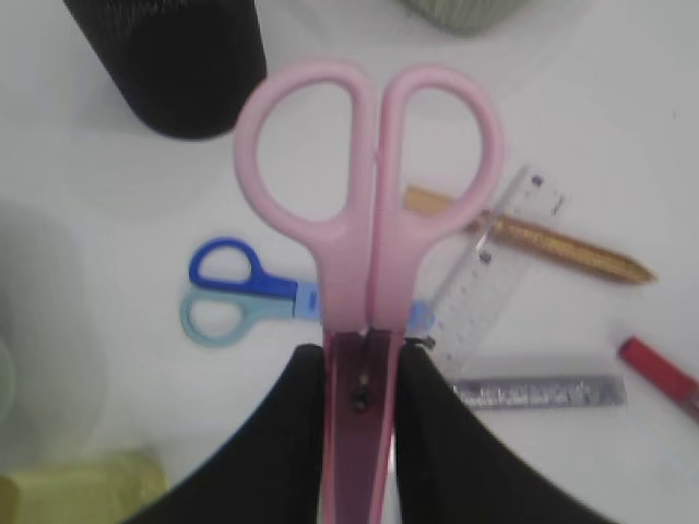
Q: depth from camera for the spot at pixel (607, 19)
A: 12.4 inches
Q: Estimate the real-world distance between the spot at pixel (558, 442) and the spot at pixel (205, 112).
A: 9.0 inches
Q: For the log: distance between the spot at pixel (367, 461) and the spot at pixel (585, 216)?
A: 8.2 inches
Q: camera to the spot at pixel (558, 442) distance pls
A: 9.7 inches
Q: Does the spot at pixel (367, 461) lie beyond 3 inches of the camera?
A: Yep
